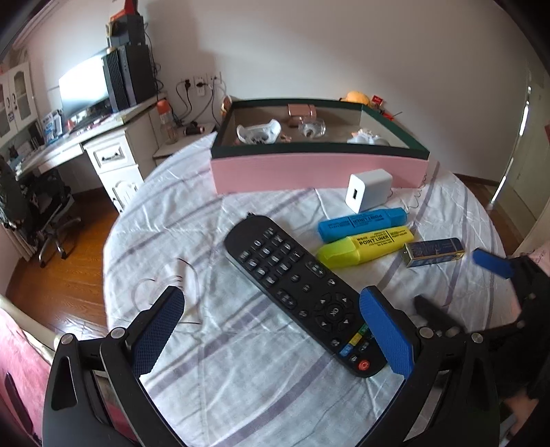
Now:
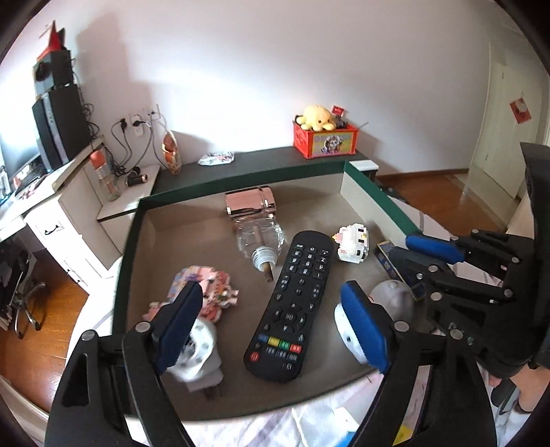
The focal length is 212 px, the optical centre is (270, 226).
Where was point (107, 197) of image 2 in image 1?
[164, 141]
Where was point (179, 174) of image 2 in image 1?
hidden
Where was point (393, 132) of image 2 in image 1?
[427, 129]
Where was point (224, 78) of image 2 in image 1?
[280, 58]
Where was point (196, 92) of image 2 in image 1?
[256, 66]
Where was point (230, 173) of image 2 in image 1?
hidden
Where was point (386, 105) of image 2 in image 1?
[422, 103]
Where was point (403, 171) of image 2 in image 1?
hidden
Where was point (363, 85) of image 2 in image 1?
[401, 81]
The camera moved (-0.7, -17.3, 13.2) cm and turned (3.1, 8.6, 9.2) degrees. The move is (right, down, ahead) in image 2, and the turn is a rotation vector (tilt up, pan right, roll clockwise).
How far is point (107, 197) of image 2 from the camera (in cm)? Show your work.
Match in image 1: (164, 141)
Lens distortion: too large to triangulate
Depth by eye ≈ 80.8 cm
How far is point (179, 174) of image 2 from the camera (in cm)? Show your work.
Match in image 1: hidden, so can't triangulate
Depth by eye ≈ 100.5 cm
